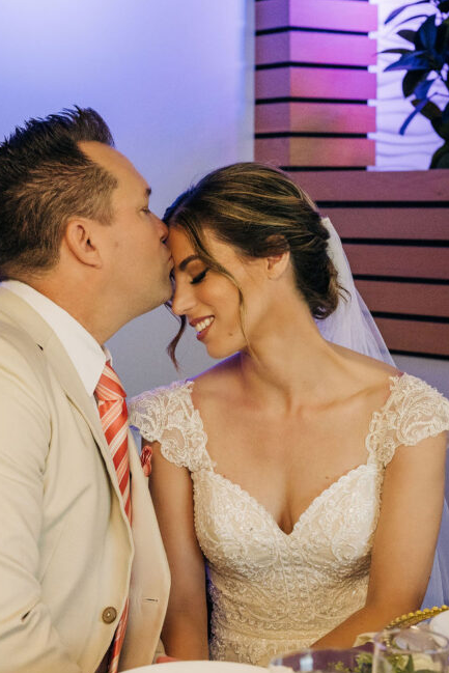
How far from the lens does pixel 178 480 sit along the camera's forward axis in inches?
98.8

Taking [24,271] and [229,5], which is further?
[229,5]

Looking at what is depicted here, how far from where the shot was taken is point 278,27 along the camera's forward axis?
15.6 feet

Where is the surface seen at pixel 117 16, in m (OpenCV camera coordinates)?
(-0.41, -1.23, 4.51)

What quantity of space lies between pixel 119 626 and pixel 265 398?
75 cm

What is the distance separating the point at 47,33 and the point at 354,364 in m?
2.31

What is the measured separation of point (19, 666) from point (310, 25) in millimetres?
3599

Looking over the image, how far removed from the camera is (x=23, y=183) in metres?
2.09

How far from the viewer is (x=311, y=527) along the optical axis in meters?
2.37

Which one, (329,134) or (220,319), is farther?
(329,134)

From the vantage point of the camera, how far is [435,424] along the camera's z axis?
2.34 metres

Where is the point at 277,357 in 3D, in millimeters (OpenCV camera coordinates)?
(113, 45, 2493)

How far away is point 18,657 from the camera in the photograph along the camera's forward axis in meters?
1.65

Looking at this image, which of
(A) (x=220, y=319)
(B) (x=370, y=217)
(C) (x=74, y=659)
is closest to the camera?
(C) (x=74, y=659)

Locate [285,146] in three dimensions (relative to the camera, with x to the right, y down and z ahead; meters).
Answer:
(0.25, -0.77, 4.77)

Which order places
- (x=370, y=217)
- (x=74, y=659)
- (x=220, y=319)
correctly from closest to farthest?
(x=74, y=659), (x=220, y=319), (x=370, y=217)

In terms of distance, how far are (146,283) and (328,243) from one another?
1.71 ft

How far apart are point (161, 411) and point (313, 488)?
39 centimetres

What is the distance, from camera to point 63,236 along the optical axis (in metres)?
2.08

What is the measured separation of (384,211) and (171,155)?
2.89 feet

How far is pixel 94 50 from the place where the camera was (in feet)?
14.6

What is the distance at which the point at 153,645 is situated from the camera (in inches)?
79.5
